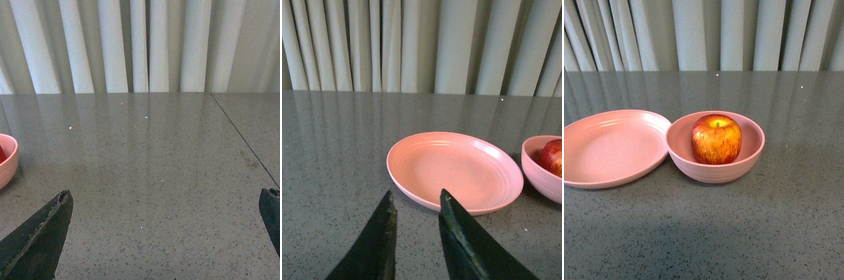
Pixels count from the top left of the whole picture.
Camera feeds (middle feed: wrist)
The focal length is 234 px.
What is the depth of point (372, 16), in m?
0.623
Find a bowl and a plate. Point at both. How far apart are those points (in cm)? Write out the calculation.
Bowl: at (549, 181), depth ≈ 28.1 cm
Plate: at (455, 169), depth ≈ 37.5 cm
Gap across the image ≈ 9.0 cm
Depth gap = 37.5 - 28.1 = 9.4 cm
Straight-line distance = √(gap across the image² + depth gap²) = √(9.0² + 9.4²) = 13.0 cm
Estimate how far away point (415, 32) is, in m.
0.644
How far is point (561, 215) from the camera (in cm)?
29.7
